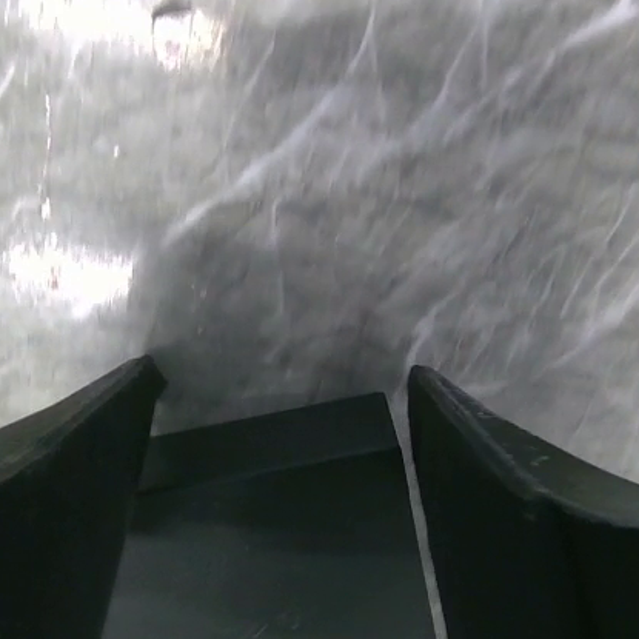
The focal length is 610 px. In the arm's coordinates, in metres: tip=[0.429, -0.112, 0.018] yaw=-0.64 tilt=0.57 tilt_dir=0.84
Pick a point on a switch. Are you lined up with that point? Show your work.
Switch: pixel (276, 516)
Spot straight below the gripper: (278, 369)
Gap right in the image ≈ 0.000 m
Gap up in the image ≈ -0.028 m
Image right, in the arm's axes = (cos(yaw), sin(yaw)) = (cos(-0.64), sin(-0.64)) = (0.802, -0.597)
Image up, in the arm's axes = (-sin(yaw), cos(yaw)) = (0.597, 0.802)
Move = gap right × image right + gap up × image up = 0.000 × (0.802, -0.597) + (-0.028) × (0.597, 0.802) = (-0.017, -0.022) m
New position = tip + move = (0.429, -0.112) + (-0.017, -0.022) = (0.412, -0.134) m
Distance to move = √((-0.017)² + (-0.022)²) = 0.028 m
Lined up (within 0.02 m)? 0.028 ≥ 0.02, so no
